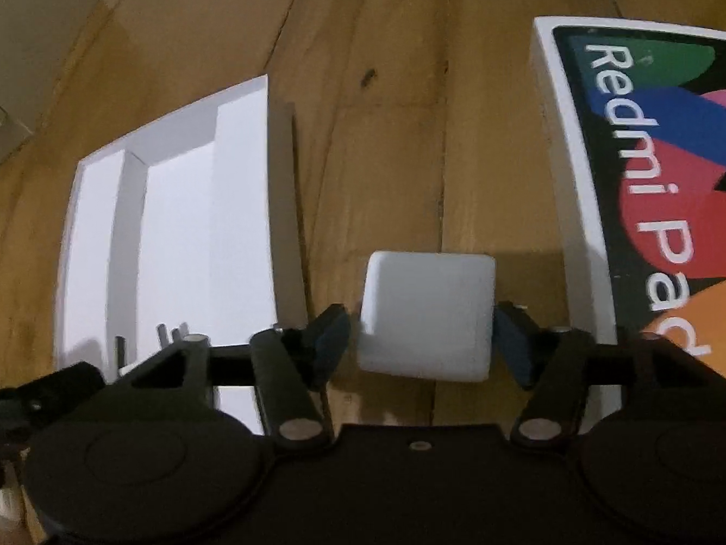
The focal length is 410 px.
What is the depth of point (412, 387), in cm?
17.6
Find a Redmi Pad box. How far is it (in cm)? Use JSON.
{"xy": [696, 211], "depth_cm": 13.9}
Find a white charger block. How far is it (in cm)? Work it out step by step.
Position in the image: (426, 314)
Edge pixels: (421, 379), (429, 252)
Apparent span = √((429 - 421)² + (379 - 252)²) = 127 px
Real span ≈ 4.3 cm
Depth = focal length × real span / apparent span = 410 × 4.3 / 127 = 13.9 cm
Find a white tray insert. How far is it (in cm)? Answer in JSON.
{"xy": [170, 224], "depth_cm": 21.9}
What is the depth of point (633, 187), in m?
0.148
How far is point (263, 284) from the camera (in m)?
0.165
